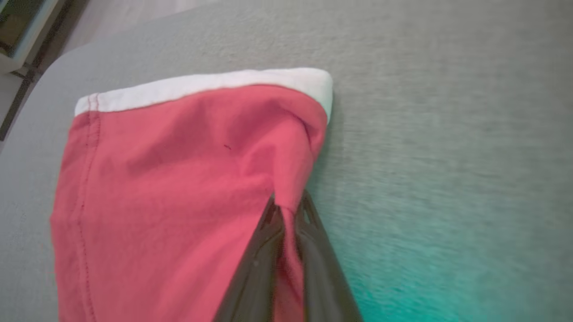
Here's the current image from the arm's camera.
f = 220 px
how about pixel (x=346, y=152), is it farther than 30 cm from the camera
no
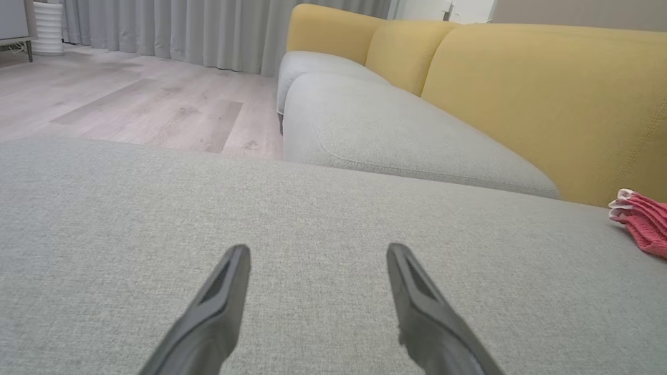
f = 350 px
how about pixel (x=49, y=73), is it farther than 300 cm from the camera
no
